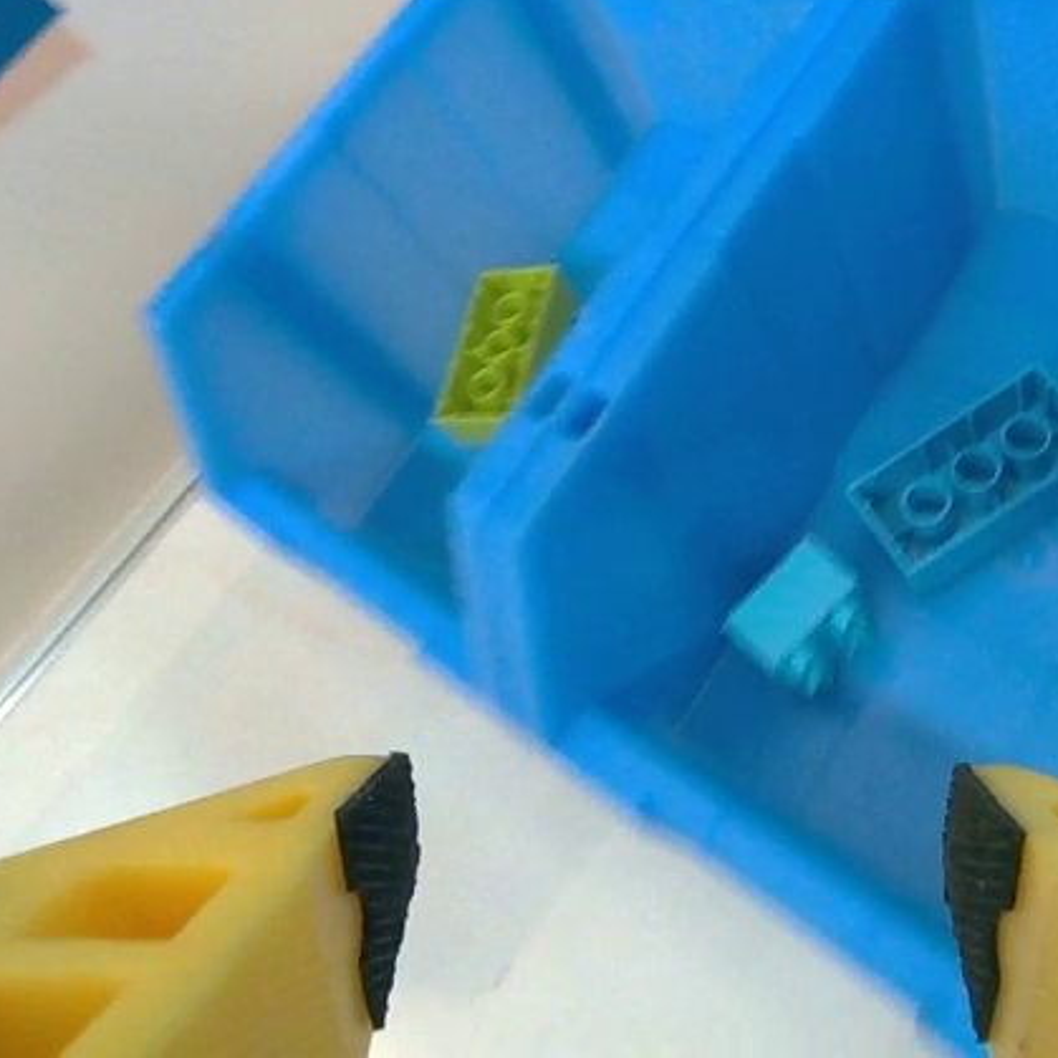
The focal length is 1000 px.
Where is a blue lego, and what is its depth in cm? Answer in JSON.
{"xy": [1021, 453], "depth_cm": 26.5}
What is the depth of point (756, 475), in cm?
26.5
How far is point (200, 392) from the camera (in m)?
0.30
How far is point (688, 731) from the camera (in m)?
0.28
